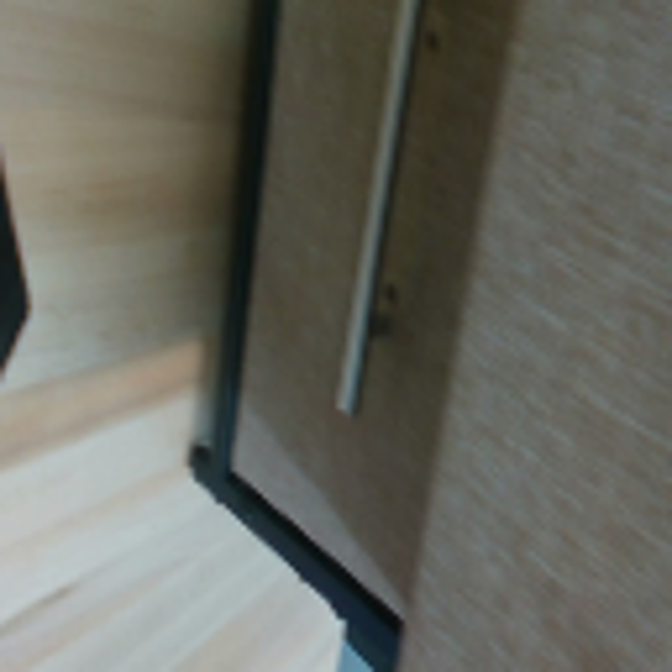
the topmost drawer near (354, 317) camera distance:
36.6 cm.
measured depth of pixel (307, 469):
42.6 cm.
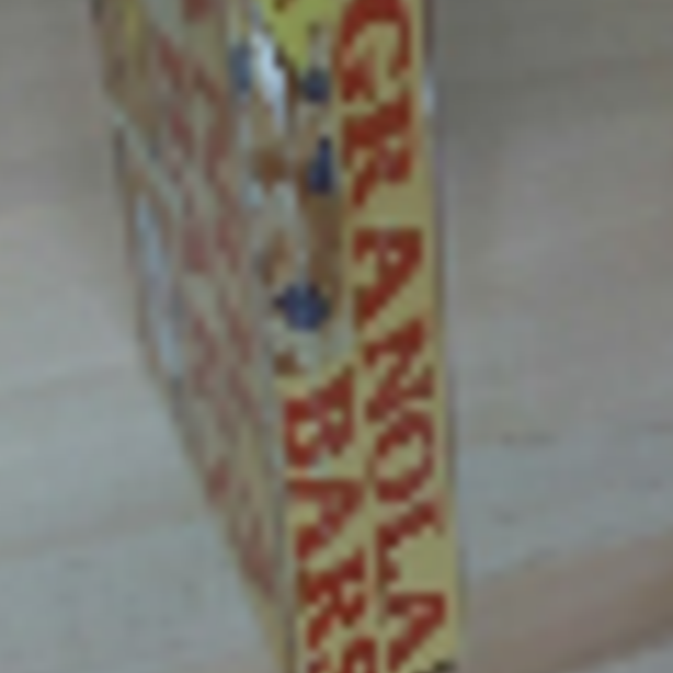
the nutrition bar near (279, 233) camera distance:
23.9 cm.
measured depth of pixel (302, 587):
26.2 cm.
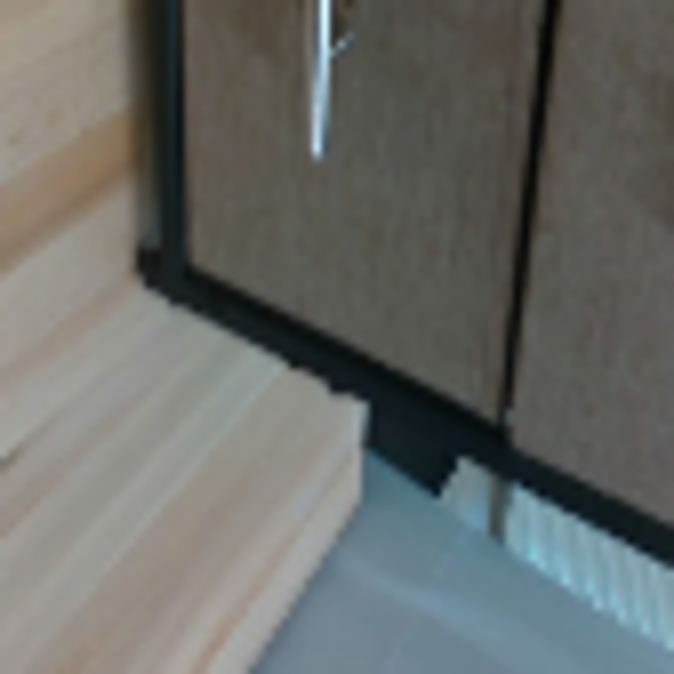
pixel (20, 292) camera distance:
51.6 cm.
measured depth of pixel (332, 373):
54.9 cm.
